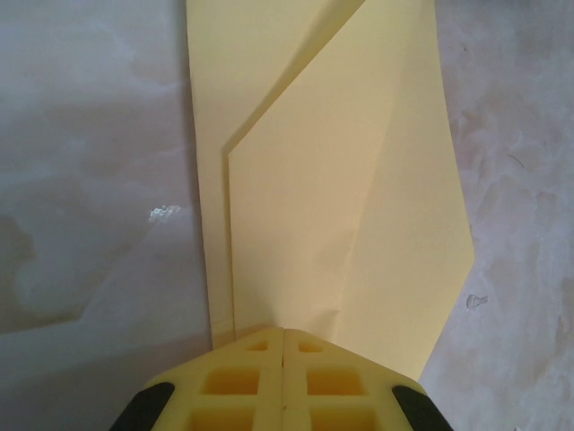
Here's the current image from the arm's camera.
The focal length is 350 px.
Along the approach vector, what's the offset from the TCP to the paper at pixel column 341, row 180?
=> Roughly 3.0 centimetres.
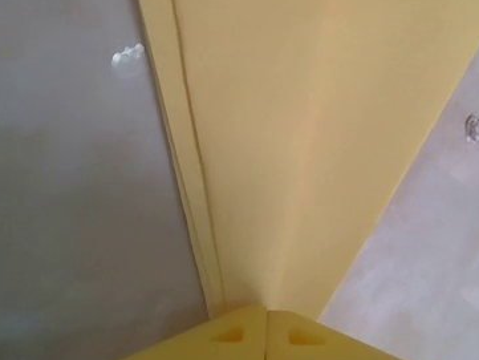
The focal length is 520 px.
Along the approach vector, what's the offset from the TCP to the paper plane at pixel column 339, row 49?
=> Roughly 2.4 centimetres.
